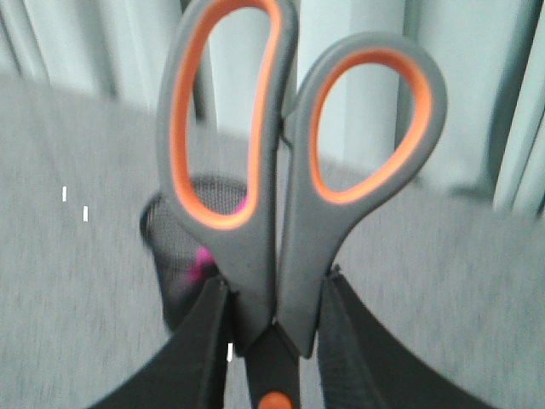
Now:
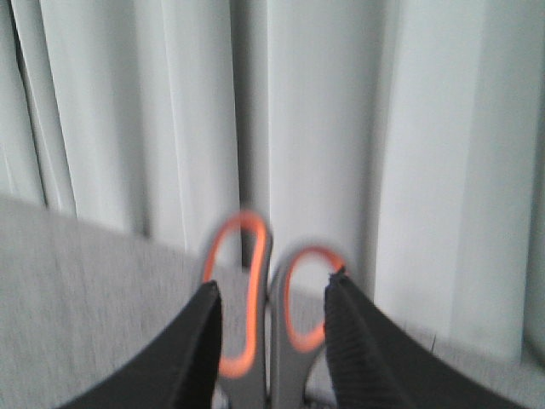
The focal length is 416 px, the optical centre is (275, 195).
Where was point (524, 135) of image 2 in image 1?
[392, 13]
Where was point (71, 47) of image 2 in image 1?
out of view
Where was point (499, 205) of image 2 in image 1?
[375, 69]
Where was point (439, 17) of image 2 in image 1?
out of view
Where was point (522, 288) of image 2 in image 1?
[392, 130]
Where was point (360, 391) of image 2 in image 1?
on the gripper
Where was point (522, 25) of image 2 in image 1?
out of view
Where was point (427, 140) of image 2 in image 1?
[324, 18]
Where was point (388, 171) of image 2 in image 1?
[300, 44]
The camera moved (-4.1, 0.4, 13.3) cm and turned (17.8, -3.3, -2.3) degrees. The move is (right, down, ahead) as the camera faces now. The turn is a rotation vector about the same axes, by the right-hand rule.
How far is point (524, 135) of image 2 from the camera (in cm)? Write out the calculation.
In image 1: (392, 13)
Lens distortion: small
Without the rotation = (392, 13) rotated by (-17.8, 3.3, 2.3) degrees = (412, 156)
Disparity in x = 412 − 524 = -112 px
Pixels from centre = 412 − 275 = 137 px
Depth = (focal length × move right − pixels from centre × move ahead) ÷ disparity = (416 × (-4.1) − 137 × 13.3) ÷ (-112) = (-1705.6 − 1822.1) ÷ (-112) = -3527.7 ÷ (-112) = 31.5 cm
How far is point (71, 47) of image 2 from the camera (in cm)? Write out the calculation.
In image 1: out of view, so can't triangulate
Depth by eye ≈ 48.9 cm
